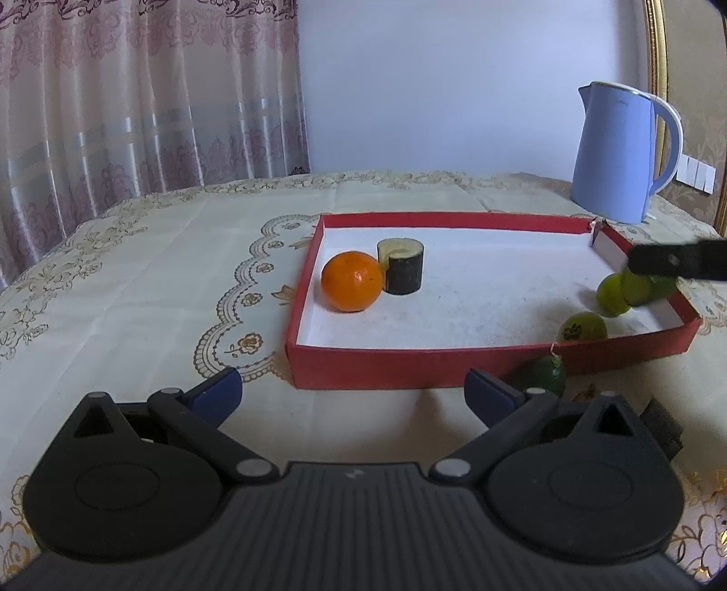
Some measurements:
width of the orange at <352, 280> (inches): 1.7
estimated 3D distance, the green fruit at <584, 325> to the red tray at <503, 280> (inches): 4.2
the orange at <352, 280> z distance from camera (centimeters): 22.6
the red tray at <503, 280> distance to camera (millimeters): 276
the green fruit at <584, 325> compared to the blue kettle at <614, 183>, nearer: green fruit
